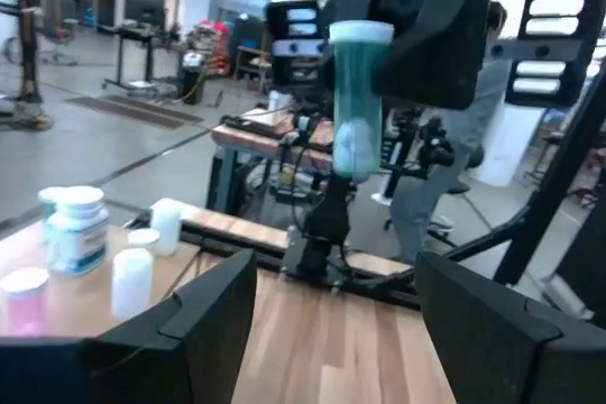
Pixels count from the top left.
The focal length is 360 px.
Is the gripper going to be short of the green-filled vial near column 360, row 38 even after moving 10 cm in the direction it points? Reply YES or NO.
NO

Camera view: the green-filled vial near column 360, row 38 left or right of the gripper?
right

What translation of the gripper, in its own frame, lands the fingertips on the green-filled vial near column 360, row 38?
right by 1.2 cm / up by 7.0 cm / forward by 8.2 cm

